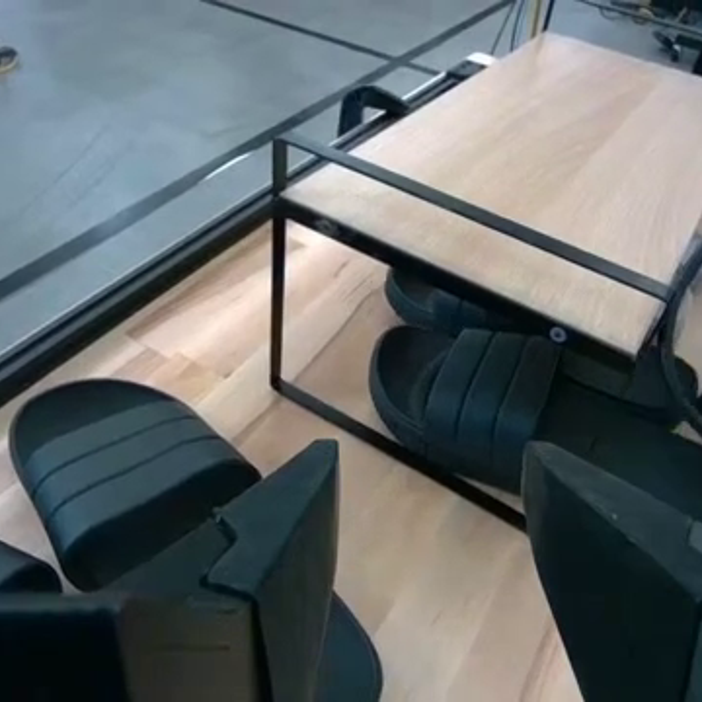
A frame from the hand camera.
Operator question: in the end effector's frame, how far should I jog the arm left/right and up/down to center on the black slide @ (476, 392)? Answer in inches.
right by 2.0; down by 3.8
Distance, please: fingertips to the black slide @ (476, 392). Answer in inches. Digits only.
11.1
